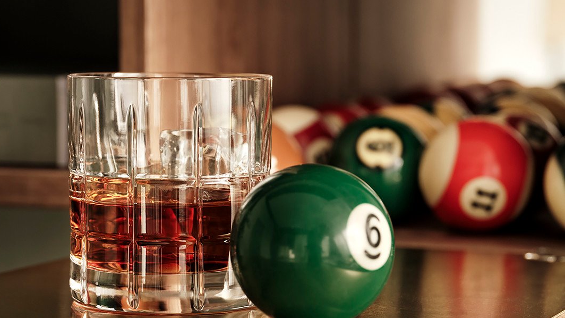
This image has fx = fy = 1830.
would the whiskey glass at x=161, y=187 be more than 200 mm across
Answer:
No.
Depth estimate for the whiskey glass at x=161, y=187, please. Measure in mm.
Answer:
Approximately 676 mm.
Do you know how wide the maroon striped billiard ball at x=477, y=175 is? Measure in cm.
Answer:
Approximately 5.6 cm.
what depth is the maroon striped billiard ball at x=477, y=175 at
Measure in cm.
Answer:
Approximately 88.2 cm.
